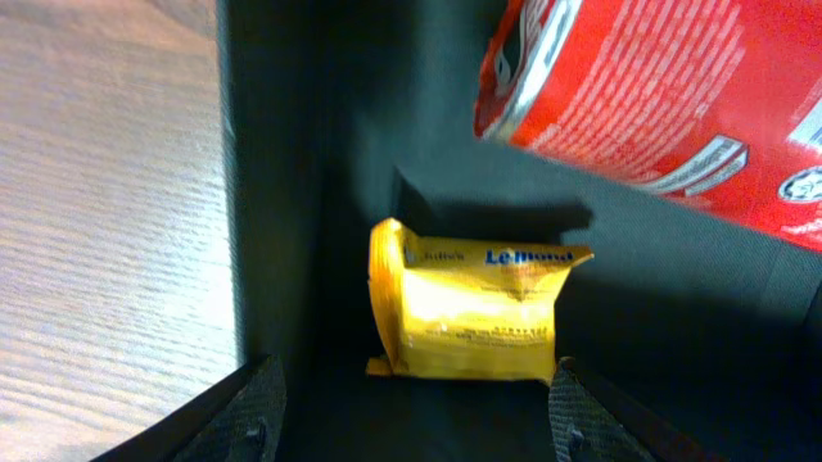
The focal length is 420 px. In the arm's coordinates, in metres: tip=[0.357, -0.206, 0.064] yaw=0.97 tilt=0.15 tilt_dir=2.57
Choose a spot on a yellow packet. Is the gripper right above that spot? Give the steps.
Yellow packet: at (464, 293)
Going straight down, the gripper lands at: (412, 291)
Error right in the image ~ 0.017 m
Error up in the image ~ 0.000 m
Image right, in the arm's axes = (cos(yaw), sin(yaw)) = (cos(0.97), sin(0.97)) = (0.565, 0.825)
Image up, in the arm's axes = (-sin(yaw), cos(yaw)) = (-0.825, 0.565)
Move = error right * image right + error up * image up = 0.017 * (0.565, 0.825) + 0.000 * (-0.825, 0.565) = (0.010, 0.014) m
New position = tip + move = (0.357, -0.206) + (0.010, 0.014) = (0.367, -0.192) m
Distance to move = sqrt(0.010**2 + 0.014**2) = 0.017 m
Lined up (within 0.02 m)? 0.017 < 0.02, so yes
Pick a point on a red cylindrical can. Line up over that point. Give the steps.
Red cylindrical can: at (658, 91)
Going straight down, the gripper lands at: (412, 291)
Error right in the image ~ 0.046 m
Error up in the image ~ 0.063 m
Image right, in the arm's axes = (cos(yaw), sin(yaw)) = (cos(0.97), sin(0.97)) = (0.565, 0.825)
Image up, in the arm's axes = (-sin(yaw), cos(yaw)) = (-0.825, 0.565)
Move = error right * image right + error up * image up = 0.046 * (0.565, 0.825) + 0.063 * (-0.825, 0.565) = (-0.026, 0.074) m
New position = tip + move = (0.357, -0.206) + (-0.026, 0.074) = (0.331, -0.132) m
Distance to move = sqrt((-0.026)**2 + 0.074**2) = 0.078 m
Already lined up (within 0.02 m)? 0.078 >= 0.02, so no
